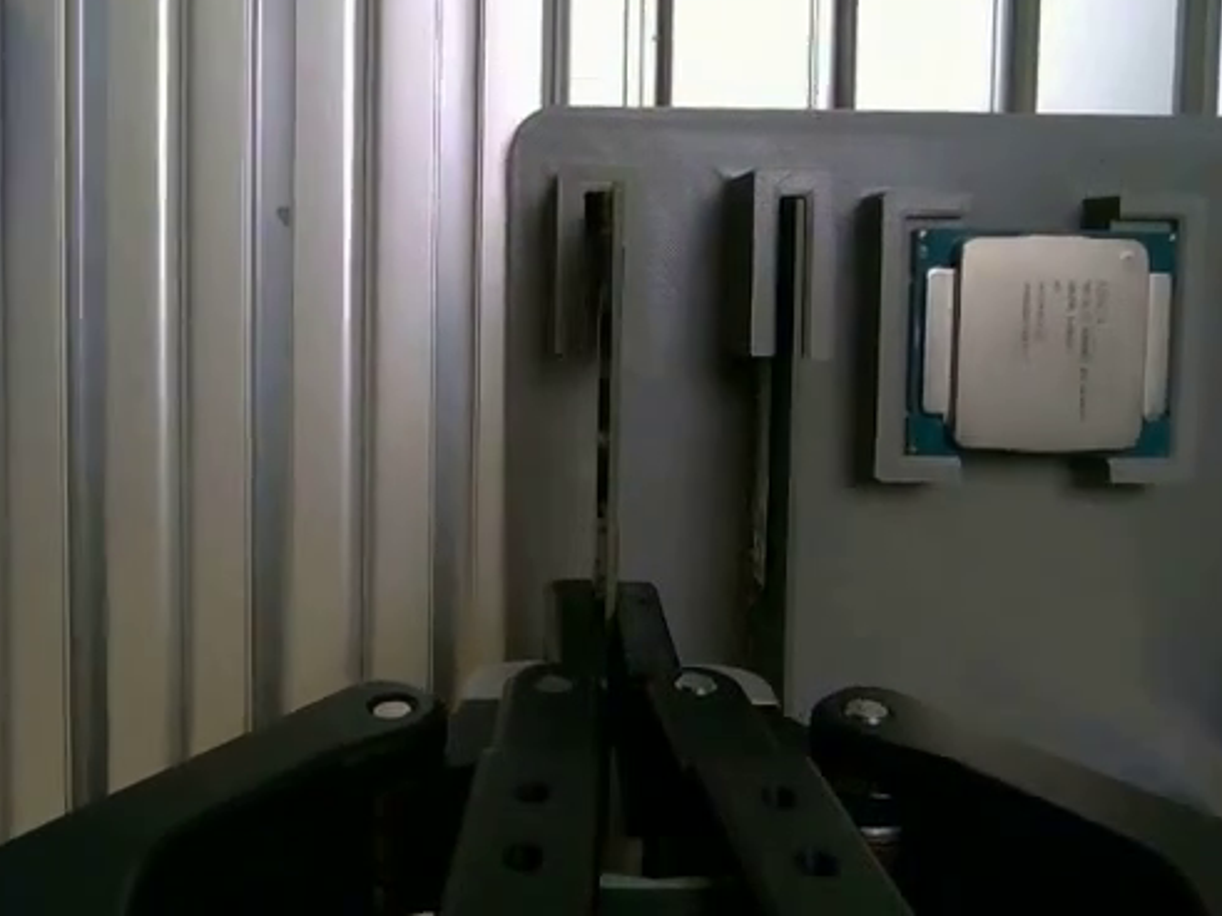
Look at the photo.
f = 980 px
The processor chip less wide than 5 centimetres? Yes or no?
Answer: yes
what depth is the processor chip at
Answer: 18.9 centimetres
